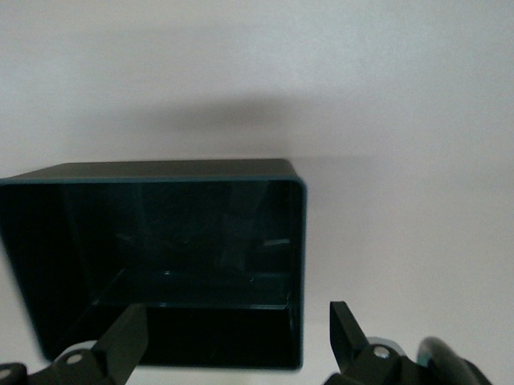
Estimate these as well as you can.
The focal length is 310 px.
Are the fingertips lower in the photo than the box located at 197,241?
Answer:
yes
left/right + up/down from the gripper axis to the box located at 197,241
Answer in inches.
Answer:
2.8 to the left, 1.3 down
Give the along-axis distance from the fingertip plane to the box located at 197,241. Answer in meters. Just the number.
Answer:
0.256
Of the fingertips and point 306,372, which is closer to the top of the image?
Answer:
the fingertips
